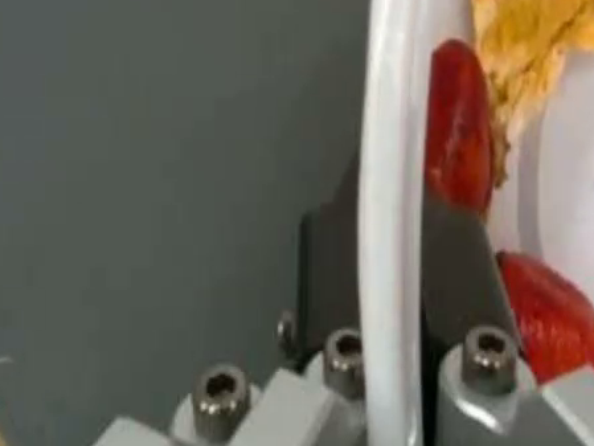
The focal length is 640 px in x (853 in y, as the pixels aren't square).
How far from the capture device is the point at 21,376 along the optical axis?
0.590 feet

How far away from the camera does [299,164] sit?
0.732 feet

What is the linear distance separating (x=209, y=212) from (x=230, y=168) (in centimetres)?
1.5

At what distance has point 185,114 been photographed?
8.80 inches

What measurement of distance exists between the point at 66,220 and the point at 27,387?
0.041 meters

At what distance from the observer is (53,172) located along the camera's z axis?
0.676 feet

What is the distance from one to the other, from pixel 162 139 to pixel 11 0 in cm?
6.9

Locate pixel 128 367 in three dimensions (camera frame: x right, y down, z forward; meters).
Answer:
(-0.048, 0.031, 0.186)

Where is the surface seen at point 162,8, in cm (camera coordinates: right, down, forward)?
(-5.0, -6.0, 24.0)

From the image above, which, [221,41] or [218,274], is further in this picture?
[221,41]

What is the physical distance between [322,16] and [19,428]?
0.153m

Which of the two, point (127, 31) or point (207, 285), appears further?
point (127, 31)

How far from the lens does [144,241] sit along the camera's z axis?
0.664 feet

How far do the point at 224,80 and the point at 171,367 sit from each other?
0.273 feet

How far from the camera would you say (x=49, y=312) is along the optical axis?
18.8 centimetres

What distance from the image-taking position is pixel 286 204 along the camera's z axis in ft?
0.708

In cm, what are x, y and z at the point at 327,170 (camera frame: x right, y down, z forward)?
(1.1, -1.4, 22.4)

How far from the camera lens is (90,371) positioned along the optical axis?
7.24 inches

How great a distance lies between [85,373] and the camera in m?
0.183

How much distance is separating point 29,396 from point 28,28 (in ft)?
0.333
